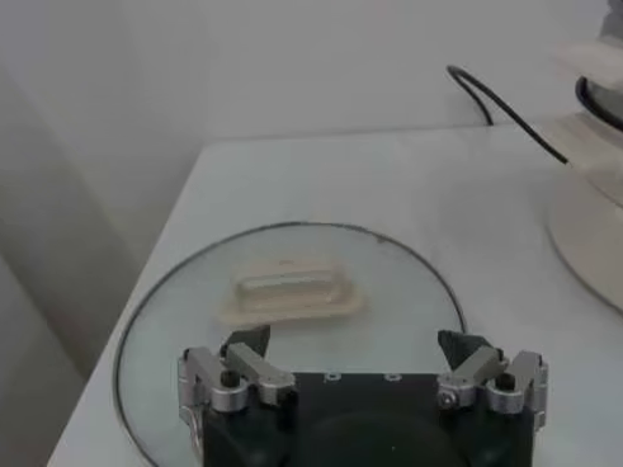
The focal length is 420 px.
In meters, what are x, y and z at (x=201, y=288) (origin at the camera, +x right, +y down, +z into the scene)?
(-0.102, 0.051, 0.395)

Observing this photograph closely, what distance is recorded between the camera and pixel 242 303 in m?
0.324

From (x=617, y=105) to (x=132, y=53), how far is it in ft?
1.907

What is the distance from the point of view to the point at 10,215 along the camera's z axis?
28.84 inches

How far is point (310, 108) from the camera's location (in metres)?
0.642

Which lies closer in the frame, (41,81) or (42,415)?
(41,81)

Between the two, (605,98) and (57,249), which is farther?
(57,249)

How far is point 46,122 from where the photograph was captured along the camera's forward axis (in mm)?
642

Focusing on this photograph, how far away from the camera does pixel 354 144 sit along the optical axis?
25.12 inches

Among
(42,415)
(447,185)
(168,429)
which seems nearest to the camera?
(168,429)

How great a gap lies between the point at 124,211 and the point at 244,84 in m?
0.307

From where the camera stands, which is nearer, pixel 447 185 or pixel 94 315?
pixel 447 185

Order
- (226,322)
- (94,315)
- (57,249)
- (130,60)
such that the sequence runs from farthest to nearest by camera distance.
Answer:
(94,315), (57,249), (130,60), (226,322)

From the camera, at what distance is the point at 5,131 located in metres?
0.648

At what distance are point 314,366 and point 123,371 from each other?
14.7 centimetres

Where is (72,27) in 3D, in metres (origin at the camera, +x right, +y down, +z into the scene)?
(-0.318, -0.275, 0.572)

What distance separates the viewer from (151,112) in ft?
2.097

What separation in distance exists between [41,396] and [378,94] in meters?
0.719

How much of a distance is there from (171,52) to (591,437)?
0.636m

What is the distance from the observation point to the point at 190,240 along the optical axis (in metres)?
0.468

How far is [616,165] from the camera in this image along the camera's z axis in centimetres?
28.8

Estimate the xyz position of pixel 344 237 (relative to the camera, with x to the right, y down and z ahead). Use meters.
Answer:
(0.036, 0.005, 0.446)

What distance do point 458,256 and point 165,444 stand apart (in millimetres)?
307
